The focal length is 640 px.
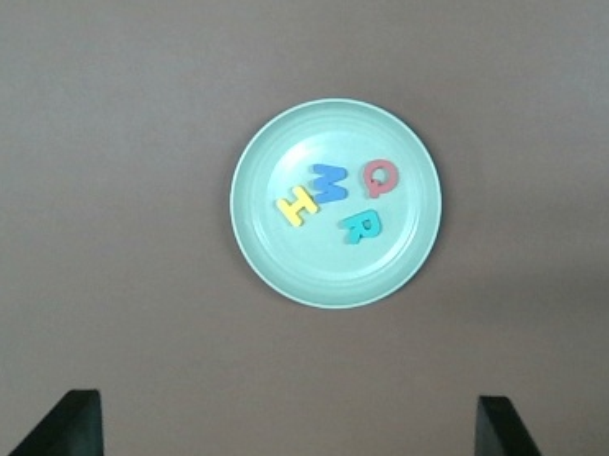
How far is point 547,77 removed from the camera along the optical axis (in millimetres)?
595

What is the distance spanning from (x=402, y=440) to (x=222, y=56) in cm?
42.4

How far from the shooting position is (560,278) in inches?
24.38

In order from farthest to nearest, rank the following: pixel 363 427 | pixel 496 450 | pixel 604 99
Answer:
1. pixel 363 427
2. pixel 604 99
3. pixel 496 450

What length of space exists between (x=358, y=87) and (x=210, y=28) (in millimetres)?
155

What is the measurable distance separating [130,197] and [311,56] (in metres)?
0.227

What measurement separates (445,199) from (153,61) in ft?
1.039

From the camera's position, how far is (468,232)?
2.035 ft

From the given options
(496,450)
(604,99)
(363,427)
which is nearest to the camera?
(496,450)

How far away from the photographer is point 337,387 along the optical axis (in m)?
0.651

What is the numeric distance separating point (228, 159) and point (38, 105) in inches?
7.80

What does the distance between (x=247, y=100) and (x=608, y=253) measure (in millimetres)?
384

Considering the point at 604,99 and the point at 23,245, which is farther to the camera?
the point at 23,245

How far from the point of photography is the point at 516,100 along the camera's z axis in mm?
600

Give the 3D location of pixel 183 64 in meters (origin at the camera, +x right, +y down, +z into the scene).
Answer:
(-0.118, -0.160, 0.619)

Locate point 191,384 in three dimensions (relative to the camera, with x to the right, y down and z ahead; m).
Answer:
(-0.114, 0.158, 0.661)

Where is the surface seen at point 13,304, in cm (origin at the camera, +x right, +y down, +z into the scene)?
(-29.5, 7.7, 66.4)

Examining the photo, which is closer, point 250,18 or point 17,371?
point 250,18

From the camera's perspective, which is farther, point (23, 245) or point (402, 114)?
point (23, 245)

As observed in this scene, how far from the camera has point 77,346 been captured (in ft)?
2.181

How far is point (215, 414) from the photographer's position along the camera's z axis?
0.664 m

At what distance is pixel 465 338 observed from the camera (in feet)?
2.081

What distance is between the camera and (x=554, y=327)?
24.65 inches
